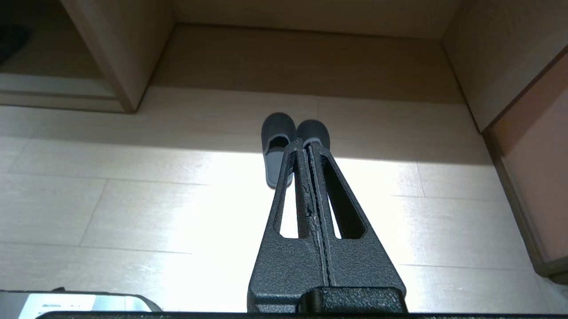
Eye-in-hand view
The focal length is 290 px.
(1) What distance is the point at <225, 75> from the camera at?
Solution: I'd estimate 108.4 centimeters.
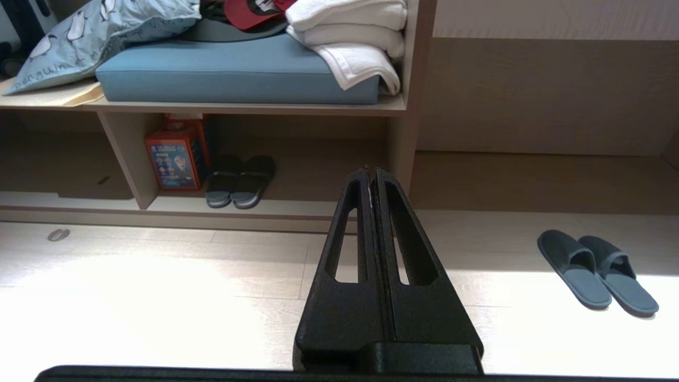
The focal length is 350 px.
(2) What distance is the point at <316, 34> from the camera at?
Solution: I'd estimate 89.7 centimeters.
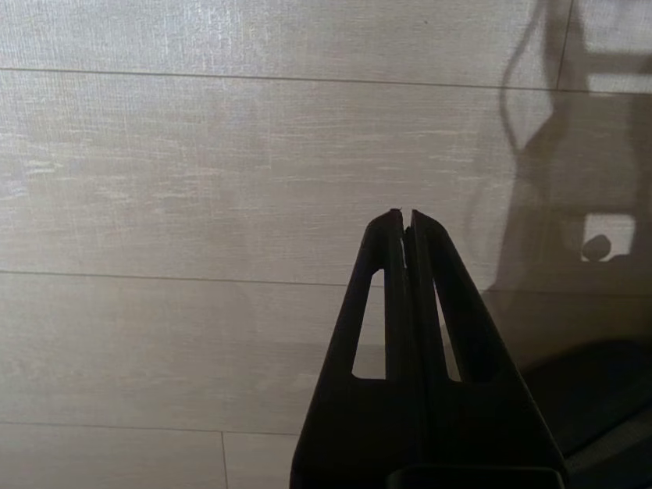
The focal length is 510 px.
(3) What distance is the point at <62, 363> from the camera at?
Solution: I'd estimate 58.0 centimeters.
